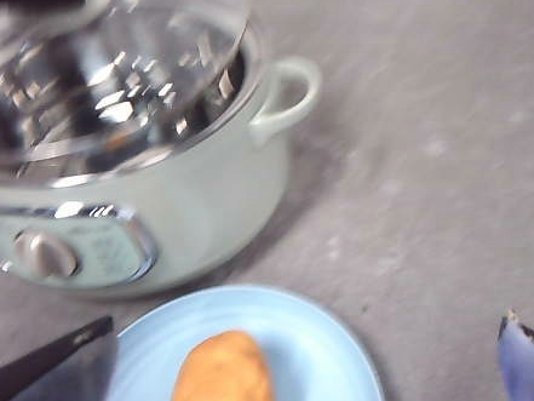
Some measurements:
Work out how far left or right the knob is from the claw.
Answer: left: 166 millimetres
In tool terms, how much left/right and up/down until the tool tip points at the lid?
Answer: left: 226 millimetres / up: 17 millimetres
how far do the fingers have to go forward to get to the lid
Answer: approx. 328 millimetres
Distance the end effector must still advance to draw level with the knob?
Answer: approx. 197 millimetres
